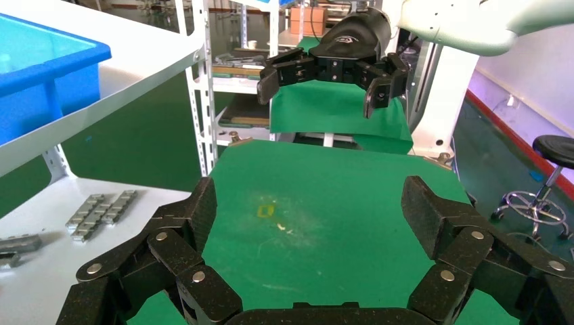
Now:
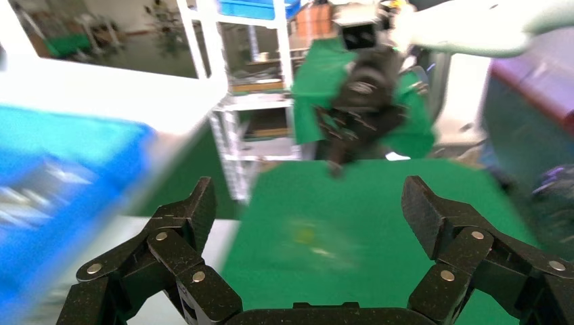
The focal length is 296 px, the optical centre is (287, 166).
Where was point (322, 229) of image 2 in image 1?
[284, 206]
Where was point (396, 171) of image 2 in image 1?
[366, 162]
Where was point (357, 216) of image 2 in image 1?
[321, 198]
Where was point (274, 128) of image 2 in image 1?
[253, 117]
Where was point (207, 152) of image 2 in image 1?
[181, 134]
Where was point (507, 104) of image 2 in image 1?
[477, 130]
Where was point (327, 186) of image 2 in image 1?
[295, 167]
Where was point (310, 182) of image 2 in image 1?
[279, 161]
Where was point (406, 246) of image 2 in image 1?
[365, 231]
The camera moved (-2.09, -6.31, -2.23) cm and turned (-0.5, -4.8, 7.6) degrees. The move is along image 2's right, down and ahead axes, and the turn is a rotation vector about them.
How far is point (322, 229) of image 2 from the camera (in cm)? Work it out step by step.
In image 1: (284, 206)
Lens distortion: small
With the camera's turn undone = (284, 206) rotated by (0.5, 4.8, -7.6) degrees = (314, 202)
Parallax in y = 202 - 229 = -27 px
Pixels from centre = 202 - 166 = 36 px
Depth = (focal length * move down - pixels from centre * move ahead) / parallax = (296 * (-6.31) - 36 * (-2.23)) / (-27) = (-1867.76 - (-80.28)) / (-27) = -1787.48 / (-27) = 66.2 cm
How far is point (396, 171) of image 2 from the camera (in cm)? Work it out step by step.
In image 1: (366, 162)
Lens distortion: small
With the camera's turn undone = (366, 162) rotated by (0.5, 4.8, -7.6) degrees = (392, 147)
Parallax in y = 147 - 171 = -24 px
Pixels from centre = 147 - 166 = -19 px
Depth = (focal length * move down - pixels from centre * move ahead) / parallax = (296 * (-6.31) - (-19) * (-2.23)) / (-24) = (-1867.76 - 42.37) / (-24) = -1910.13 / (-24) = 79.6 cm
